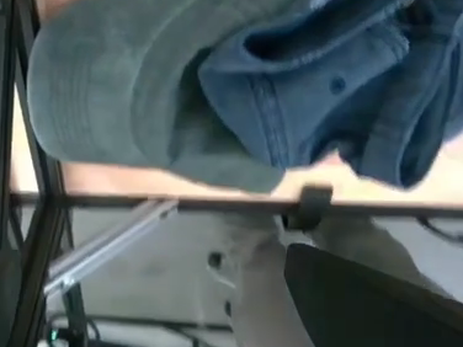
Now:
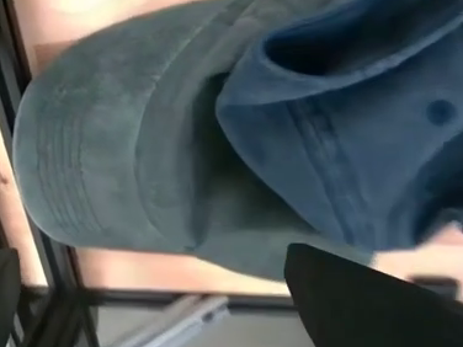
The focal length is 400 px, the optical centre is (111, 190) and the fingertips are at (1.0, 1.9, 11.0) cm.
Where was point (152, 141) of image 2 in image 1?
[149, 86]
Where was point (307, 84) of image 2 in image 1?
[264, 66]
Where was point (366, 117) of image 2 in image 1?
[295, 84]
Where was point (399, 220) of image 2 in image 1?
[304, 150]
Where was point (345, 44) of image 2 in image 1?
[291, 37]
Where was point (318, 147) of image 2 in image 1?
[263, 103]
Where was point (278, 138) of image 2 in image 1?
[239, 94]
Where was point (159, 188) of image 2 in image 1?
[152, 123]
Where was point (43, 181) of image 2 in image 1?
[53, 111]
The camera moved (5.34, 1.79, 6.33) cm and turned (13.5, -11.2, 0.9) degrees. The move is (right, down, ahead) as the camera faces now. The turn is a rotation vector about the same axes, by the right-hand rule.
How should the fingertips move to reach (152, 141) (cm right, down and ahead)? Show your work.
Match in image 1: (149, 86)
Lens distortion: small
Without the rotation = (149, 86) rotated by (-13.5, 11.2, -0.9) degrees = (227, 180)
Parallax in x = 227 - 152 = 75 px
Pixels from centre = 227 - 111 = 116 px
Depth = (focal length × move right - pixels from centre × move ahead) / parallax = (400 × 5.34 - 116 × 6.33) / 75 = (2136 - 734.28) / 75 = 1401.72 / 75 = 18.7 cm
Right of the camera = (x - centre x) × depth / focal length = (152 - 111) × 18.7 / 400 = 1.9 cm
Down from the camera = (y - centre y) × depth / focal length = (141 - 190) × 18.7 / 400 = -2.3 cm
From the fingertips = (right, down, depth) - fingertips = (1.9, -2.3, 18.7) - (1.0, 1.9, 11.0) = (0.9, -4.2, 7.7) cm
If I closed now, would that point be between the fingertips? no
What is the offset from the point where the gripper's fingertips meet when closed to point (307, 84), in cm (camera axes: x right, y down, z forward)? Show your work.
Match in image 1: (264, 66)
Lens distortion: small
Without the rotation = (264, 66) rotated by (-13.5, 11.2, -0.9) degrees = (351, 154)
Parallax in y = 154 - 84 = 70 px
Pixels from centre = 154 - 190 = -36 px
Depth = (focal length × move down - pixels from centre × move ahead) / parallax = (400 × 1.79 - (-36) × 6.33) / 70 = (716 - (-227.88)) / 70 = 943.88 / 70 = 13.5 cm
Right of the camera = (x - centre x) × depth / focal length = (307 - 111) × 13.5 / 400 = 6.6 cm
Down from the camera = (y - centre y) × depth / focal length = (84 - 190) × 13.5 / 400 = -3.6 cm
From the fingertips = (right, down, depth) - fingertips = (6.6, -3.6, 13.5) - (1.0, 1.9, 11.0) = (5.6, -5.5, 2.5) cm
If I closed now, would that point be between the fingertips? no
